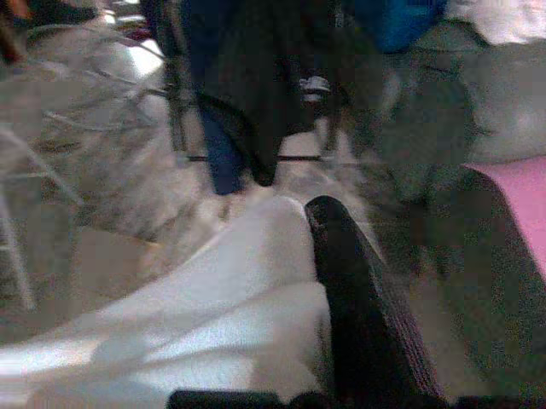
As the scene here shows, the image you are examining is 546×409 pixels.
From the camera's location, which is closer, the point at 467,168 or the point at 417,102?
the point at 467,168

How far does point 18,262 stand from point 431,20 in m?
1.24

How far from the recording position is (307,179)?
1.20m

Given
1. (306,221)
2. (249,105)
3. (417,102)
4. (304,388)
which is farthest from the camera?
(417,102)

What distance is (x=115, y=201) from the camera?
1180 mm

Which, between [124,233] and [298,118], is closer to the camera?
[298,118]

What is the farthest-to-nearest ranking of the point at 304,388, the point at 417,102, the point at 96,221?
the point at 96,221
the point at 417,102
the point at 304,388

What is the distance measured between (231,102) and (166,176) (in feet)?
2.57

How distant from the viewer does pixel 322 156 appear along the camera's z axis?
1.22 m

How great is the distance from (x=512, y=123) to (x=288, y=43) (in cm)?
41.6

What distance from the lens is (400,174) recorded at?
3.500ft

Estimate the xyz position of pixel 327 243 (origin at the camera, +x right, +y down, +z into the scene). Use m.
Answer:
(0.012, 0.009, 0.077)

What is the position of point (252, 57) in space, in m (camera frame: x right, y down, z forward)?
(-0.036, -0.229, 0.549)

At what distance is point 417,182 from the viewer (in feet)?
3.23

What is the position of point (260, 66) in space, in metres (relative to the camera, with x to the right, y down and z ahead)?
(-0.023, -0.217, 0.555)

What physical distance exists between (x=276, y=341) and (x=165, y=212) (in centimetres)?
111.3

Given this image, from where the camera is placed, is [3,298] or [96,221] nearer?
[3,298]

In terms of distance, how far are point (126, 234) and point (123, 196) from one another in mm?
184

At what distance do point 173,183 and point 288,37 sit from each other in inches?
30.44

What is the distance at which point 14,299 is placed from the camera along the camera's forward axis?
939mm

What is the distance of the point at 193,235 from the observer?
1048 millimetres

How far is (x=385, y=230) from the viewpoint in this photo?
40.25 inches

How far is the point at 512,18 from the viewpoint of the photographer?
66.8 cm
